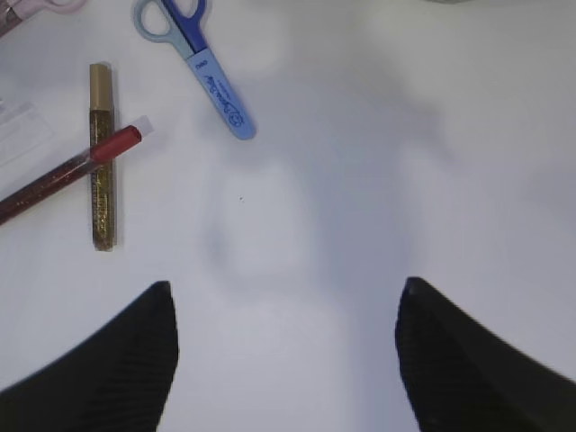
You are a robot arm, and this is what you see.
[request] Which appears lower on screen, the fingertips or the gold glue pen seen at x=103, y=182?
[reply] the fingertips
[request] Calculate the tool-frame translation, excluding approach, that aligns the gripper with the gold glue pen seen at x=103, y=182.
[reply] 4.8 inches to the left, 1.7 inches down
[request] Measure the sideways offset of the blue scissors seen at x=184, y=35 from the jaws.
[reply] 2.6 inches to the left
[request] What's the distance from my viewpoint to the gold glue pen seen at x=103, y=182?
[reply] ~12.1 inches
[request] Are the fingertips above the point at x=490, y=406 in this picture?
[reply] yes
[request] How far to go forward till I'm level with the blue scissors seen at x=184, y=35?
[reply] ~9.2 inches
